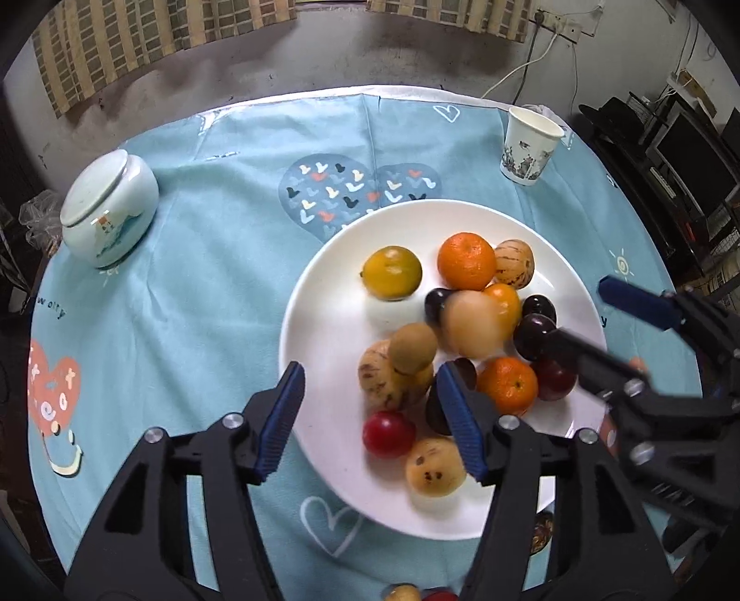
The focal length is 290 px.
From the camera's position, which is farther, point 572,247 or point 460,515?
point 572,247

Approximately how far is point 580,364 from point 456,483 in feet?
0.316

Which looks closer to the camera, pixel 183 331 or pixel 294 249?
pixel 183 331

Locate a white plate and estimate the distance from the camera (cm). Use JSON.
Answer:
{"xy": [324, 333], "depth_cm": 19.0}

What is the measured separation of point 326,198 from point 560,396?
0.876 ft

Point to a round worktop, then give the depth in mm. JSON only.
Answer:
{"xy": [222, 259], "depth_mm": 227}

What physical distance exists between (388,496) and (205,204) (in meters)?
0.308

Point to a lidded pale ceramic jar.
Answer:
(109, 208)

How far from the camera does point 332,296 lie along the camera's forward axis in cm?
19.9

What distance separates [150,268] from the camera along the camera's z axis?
216mm

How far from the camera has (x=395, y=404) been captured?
0.501 feet

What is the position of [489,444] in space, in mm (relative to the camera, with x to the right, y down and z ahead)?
(35, 44, 69)

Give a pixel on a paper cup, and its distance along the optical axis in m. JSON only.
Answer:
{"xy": [530, 146], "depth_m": 0.248}

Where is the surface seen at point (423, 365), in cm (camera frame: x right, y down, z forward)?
(2.8, 3.8, 14.7)

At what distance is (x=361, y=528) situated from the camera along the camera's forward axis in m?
0.141

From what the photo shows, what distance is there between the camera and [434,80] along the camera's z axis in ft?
2.394

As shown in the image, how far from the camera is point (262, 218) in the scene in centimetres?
24.8

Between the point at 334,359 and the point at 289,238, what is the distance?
0.116m

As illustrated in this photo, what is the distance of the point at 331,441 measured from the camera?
6.07 inches

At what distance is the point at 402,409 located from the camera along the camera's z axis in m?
0.156

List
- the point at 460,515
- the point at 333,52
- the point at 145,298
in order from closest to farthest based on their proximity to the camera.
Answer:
the point at 460,515 → the point at 145,298 → the point at 333,52
